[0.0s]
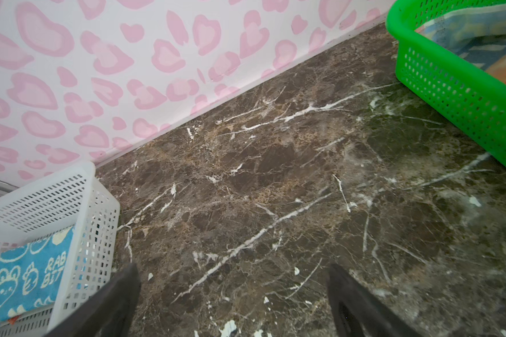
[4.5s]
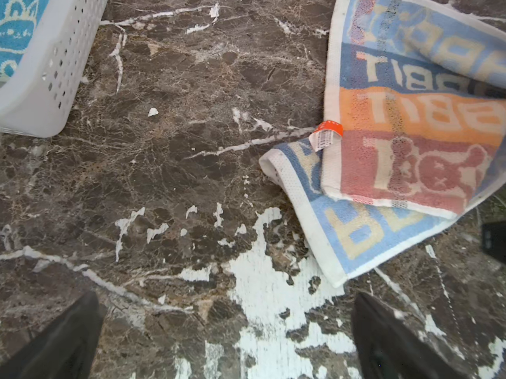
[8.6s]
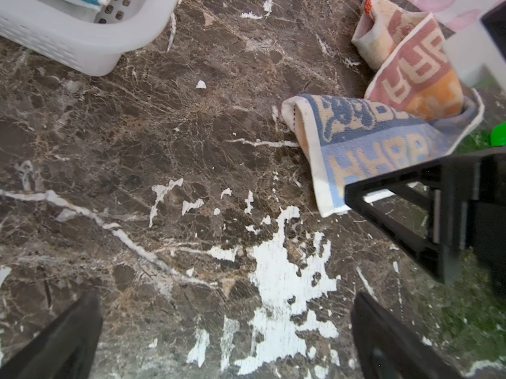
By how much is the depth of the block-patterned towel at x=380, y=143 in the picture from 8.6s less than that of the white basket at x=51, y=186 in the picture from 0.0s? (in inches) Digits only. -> 3.0
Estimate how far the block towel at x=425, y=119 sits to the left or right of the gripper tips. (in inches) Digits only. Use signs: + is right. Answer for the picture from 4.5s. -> 7.6
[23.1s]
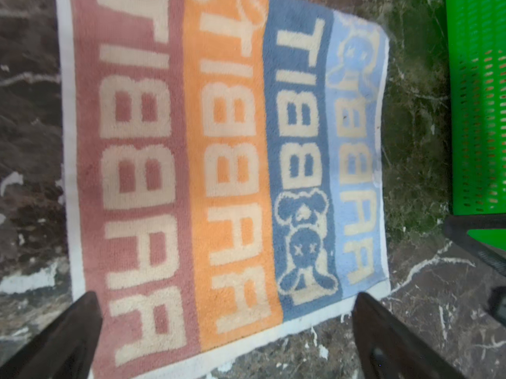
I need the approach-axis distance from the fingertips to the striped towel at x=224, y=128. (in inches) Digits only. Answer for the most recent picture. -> 4.4
